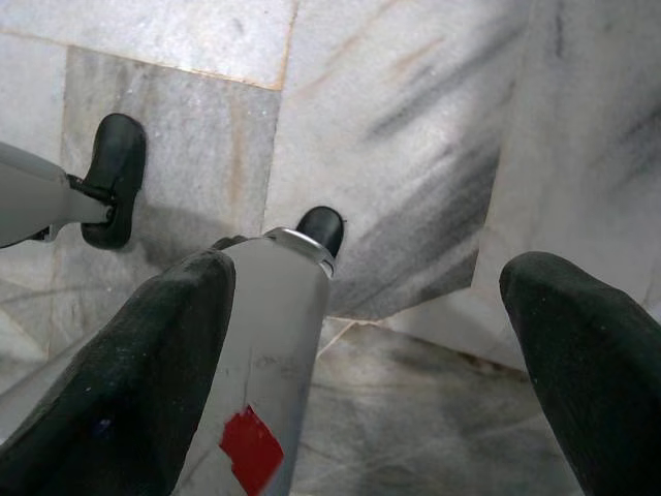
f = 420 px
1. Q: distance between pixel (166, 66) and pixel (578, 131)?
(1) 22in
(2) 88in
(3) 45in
(1) 22in
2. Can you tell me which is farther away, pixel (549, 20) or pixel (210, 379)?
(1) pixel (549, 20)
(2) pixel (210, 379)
(1) pixel (549, 20)
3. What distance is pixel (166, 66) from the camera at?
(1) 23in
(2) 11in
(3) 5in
(1) 23in
